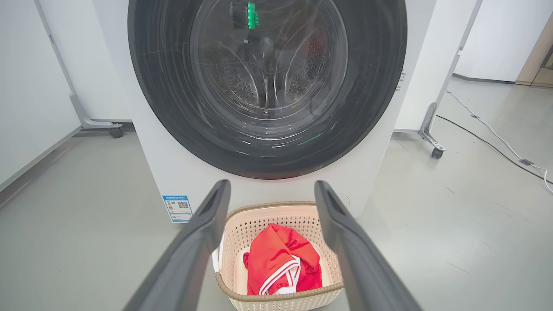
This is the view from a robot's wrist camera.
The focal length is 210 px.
the spot at column 128, row 239 distance from viewpoint (millimeters): 571
the spot at column 346, row 27 depth estimate (millimeters): 366
the spot at column 363, row 61 camera range (millimeters): 373
more distant of the spot at column 408, row 111 / the spot at column 49, row 201: spot at column 408, row 111
depth reading for the spot at column 365, row 99 (millimeters): 395
